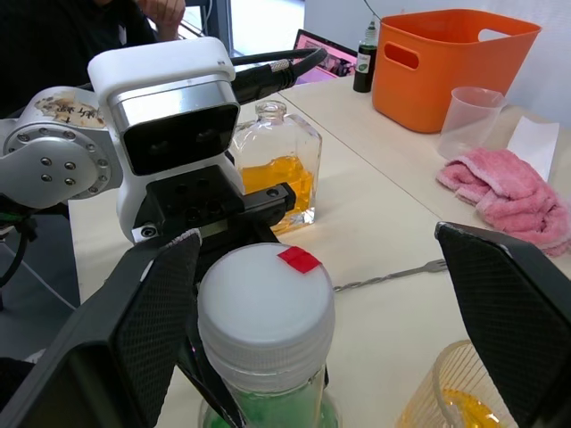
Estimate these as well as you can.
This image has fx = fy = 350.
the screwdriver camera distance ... not in view
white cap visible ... yep
